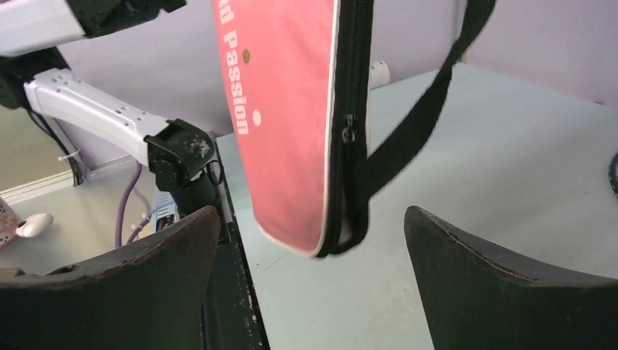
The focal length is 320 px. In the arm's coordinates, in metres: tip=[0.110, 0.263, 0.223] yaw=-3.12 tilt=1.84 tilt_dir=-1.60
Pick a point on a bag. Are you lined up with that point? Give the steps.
Bag: at (294, 44)
Spot straight below the gripper: below the image
Error right in the image ≈ 0.003 m
Error up in the image ≈ 0.062 m
Image right, in the arm's axes = (cos(yaw), sin(yaw)) = (cos(-3.12), sin(-3.12)) = (-1.000, -0.022)
Image up, in the arm's axes = (-sin(yaw), cos(yaw)) = (0.022, -1.000)
Move = error right × image right + error up × image up = 0.003 × (-1.000, -0.022) + 0.062 × (0.022, -1.000) = (-0.002, -0.062) m
Target = tip + move = (0.110, 0.263) + (-0.002, -0.062) = (0.108, 0.201) m
Distance to move = √((-0.002)² + (-0.062)²) = 0.062 m
Lined up (within 0.02 m)? 0.062 ≥ 0.02, so no
